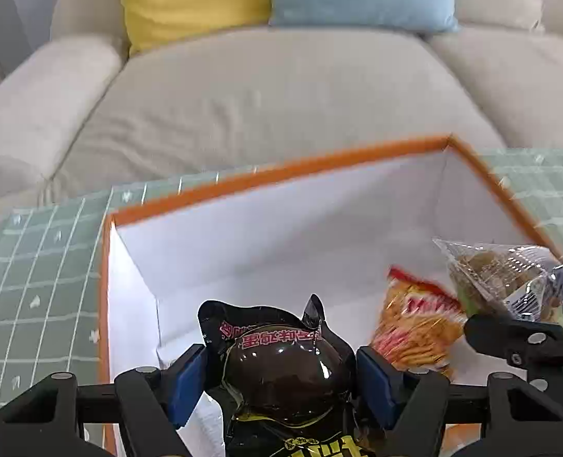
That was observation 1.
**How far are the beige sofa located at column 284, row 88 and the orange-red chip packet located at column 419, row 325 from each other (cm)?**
About 45.1 cm, straight-line.

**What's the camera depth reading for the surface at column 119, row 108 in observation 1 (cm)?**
61.9 cm from the camera.

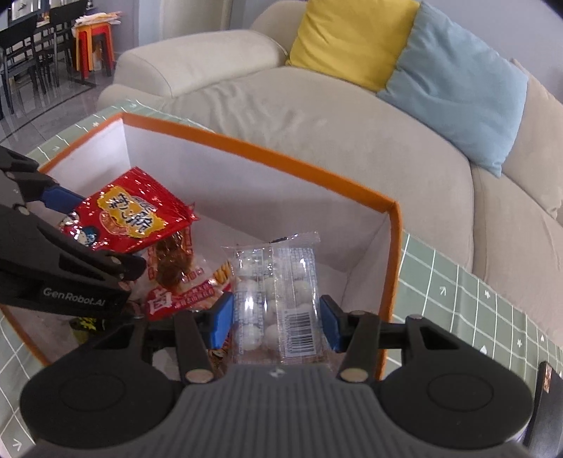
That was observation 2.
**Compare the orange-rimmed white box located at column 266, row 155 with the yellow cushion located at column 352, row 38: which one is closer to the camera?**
The orange-rimmed white box is closest.

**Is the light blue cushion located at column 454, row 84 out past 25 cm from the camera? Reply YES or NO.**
YES.

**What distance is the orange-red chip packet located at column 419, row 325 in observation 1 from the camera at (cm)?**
Approximately 25.7 cm.

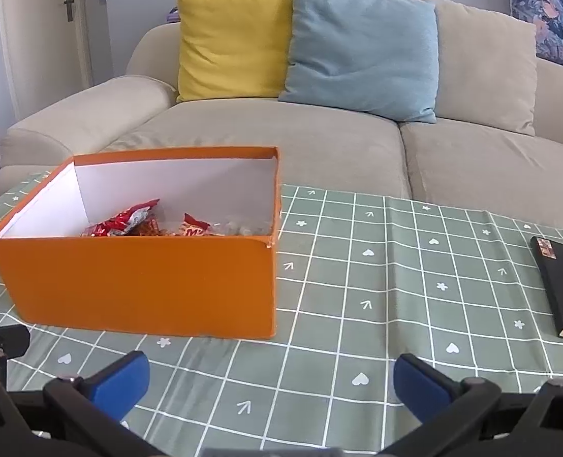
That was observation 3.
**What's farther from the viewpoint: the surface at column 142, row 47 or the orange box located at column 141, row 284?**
Probably the surface at column 142, row 47.

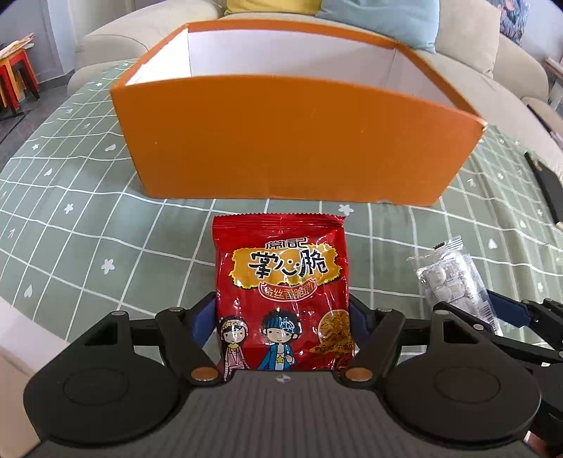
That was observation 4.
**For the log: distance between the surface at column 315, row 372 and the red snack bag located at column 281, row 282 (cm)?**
The distance is about 7.0 cm.

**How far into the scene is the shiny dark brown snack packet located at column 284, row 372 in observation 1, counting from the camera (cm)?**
Looks like 12.0 cm.

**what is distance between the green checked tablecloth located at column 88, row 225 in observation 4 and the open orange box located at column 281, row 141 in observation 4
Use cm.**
About 18.6 cm.

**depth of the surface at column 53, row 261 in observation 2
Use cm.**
Somewhere near 7.8 cm.

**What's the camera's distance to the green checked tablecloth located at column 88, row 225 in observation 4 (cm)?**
It's roughly 19.1 cm from the lens.

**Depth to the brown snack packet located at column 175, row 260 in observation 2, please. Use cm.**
About 21.3 cm.

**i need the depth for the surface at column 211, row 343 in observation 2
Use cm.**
That's 9.1 cm.

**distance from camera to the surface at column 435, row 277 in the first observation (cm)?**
The depth is 33.0 cm.

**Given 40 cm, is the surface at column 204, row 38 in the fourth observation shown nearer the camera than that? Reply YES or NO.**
YES.

